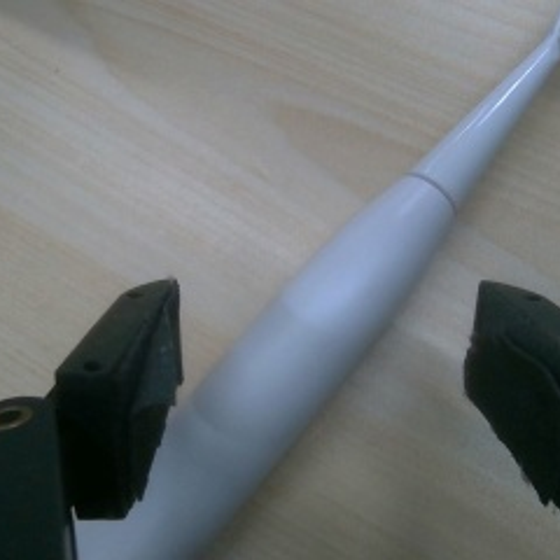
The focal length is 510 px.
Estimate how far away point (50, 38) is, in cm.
16.7
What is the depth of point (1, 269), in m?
0.15
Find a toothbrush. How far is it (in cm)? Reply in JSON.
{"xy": [236, 425], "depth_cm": 11.6}
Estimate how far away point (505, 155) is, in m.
0.14
